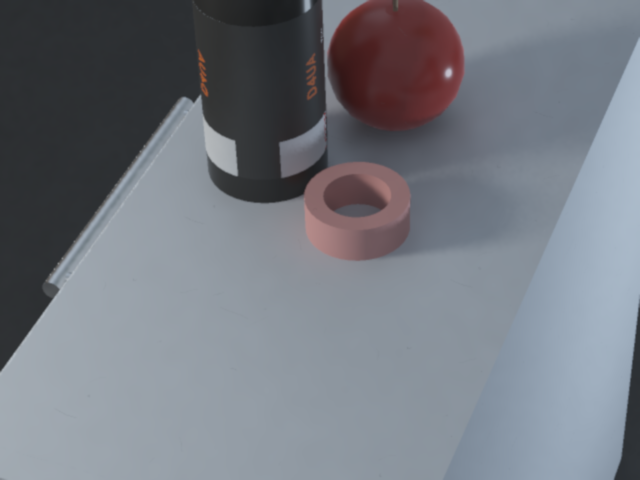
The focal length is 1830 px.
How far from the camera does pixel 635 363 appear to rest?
140.5cm

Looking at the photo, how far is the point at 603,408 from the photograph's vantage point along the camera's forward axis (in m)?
1.179

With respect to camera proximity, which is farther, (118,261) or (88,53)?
(88,53)

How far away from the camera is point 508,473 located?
897mm

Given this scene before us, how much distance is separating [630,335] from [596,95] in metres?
0.322

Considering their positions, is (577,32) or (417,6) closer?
(417,6)

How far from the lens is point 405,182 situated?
86.6 cm

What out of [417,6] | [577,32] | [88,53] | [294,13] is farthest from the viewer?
[88,53]

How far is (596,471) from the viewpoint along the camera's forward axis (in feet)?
3.993

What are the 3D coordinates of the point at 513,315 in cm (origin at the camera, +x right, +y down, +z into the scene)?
(8.7, 3.4, 82.3)

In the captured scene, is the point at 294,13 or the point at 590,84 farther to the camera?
the point at 590,84

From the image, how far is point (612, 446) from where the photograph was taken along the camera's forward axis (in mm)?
1269

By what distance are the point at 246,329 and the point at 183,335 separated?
0.028 meters

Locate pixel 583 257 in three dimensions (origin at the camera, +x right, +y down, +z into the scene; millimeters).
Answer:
(140, 9, 968)

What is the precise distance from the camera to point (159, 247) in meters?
0.866

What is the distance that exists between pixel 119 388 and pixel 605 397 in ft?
1.536

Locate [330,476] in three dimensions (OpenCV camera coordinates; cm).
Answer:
(0.4, 9.8, 75.5)

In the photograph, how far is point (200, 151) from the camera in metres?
0.920

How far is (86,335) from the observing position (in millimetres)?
823

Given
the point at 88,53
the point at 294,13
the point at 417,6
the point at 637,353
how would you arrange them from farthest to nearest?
the point at 88,53 → the point at 637,353 → the point at 417,6 → the point at 294,13

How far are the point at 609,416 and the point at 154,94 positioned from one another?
2.078 feet

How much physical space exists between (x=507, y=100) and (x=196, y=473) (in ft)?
0.954

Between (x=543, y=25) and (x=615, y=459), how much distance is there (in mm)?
423
